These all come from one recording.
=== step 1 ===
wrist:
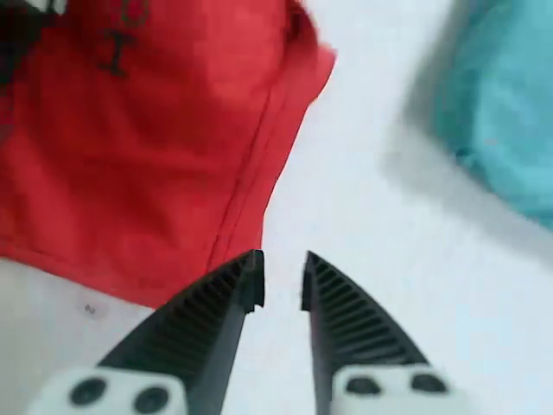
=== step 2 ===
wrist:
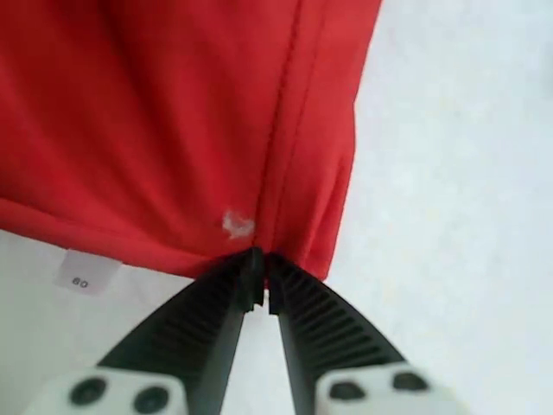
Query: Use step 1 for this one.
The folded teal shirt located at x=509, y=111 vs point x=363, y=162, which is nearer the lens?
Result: the folded teal shirt located at x=509, y=111
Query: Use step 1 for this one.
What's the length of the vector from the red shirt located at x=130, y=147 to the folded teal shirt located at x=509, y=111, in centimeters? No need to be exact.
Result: 17cm
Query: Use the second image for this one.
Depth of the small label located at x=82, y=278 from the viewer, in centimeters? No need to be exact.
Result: 13cm
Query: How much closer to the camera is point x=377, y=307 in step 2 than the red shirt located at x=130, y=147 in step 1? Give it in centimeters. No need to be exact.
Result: 4cm
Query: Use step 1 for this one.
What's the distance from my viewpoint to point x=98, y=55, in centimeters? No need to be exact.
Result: 16cm
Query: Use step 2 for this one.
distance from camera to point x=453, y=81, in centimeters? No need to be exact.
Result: 11cm
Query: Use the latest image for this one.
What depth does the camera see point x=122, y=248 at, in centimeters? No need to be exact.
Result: 13cm
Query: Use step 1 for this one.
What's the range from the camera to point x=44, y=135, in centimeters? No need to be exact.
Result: 17cm
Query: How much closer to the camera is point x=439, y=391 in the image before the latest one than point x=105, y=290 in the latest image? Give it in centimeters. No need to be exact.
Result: 6cm
